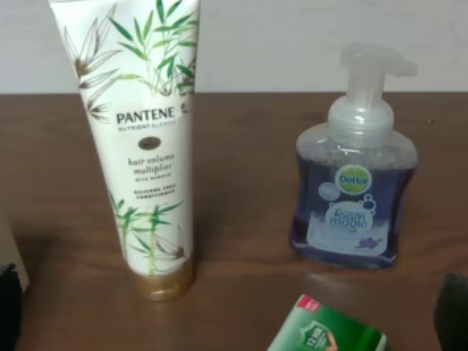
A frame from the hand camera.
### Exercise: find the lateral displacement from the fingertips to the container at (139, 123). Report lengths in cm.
5 cm left

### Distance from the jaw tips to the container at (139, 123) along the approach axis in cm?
15 cm

